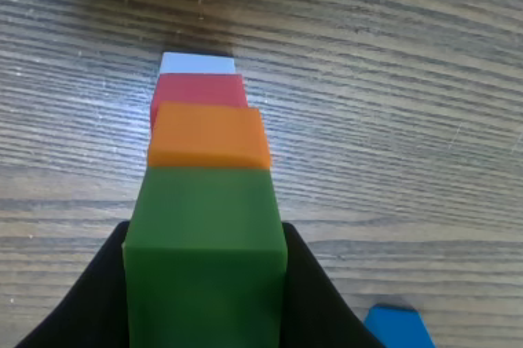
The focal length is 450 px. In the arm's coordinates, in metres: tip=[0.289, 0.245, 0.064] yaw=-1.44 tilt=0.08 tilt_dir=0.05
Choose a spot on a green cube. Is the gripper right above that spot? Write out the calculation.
Green cube: at (204, 227)
Where the gripper would land: (203, 248)
Gap right in the image ≈ 0.000 m
Gap up in the image ≈ 0.014 m
Image right, in the arm's axes = (cos(yaw), sin(yaw)) = (cos(-1.44), sin(-1.44)) = (0.130, -0.991)
Image up, in the arm's axes = (-sin(yaw), cos(yaw)) = (0.991, 0.130)
Move = gap right · image right + gap up · image up = 0.000 · (0.130, -0.991) + 0.014 · (0.991, 0.130) = (0.014, 0.002) m
Target = tip + move = (0.289, 0.245) + (0.014, 0.002) = (0.303, 0.247) m
Distance to move = √(0.014² + 0.002²) = 0.014 m
Lined up (within 0.02 m)? 0.014 < 0.02, so yes
